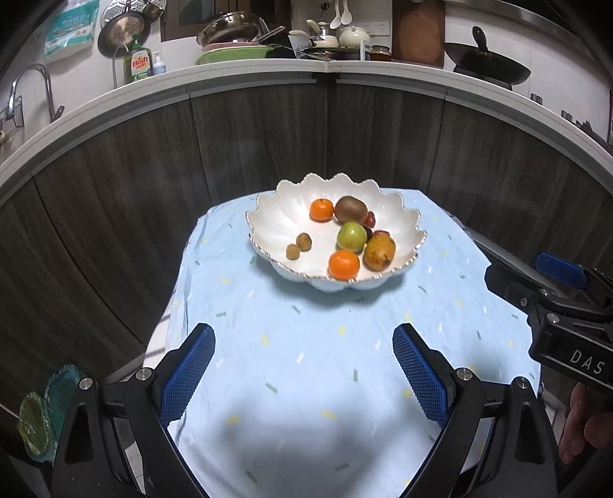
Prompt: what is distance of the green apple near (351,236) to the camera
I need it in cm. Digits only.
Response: 35.2

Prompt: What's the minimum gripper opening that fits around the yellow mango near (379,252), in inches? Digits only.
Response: 1.8

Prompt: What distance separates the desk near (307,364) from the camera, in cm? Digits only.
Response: 25.1

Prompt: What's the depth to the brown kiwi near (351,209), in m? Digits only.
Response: 0.402

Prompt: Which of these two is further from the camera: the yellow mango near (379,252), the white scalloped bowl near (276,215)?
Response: white scalloped bowl

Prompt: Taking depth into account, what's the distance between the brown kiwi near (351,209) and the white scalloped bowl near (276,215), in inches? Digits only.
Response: 5.3

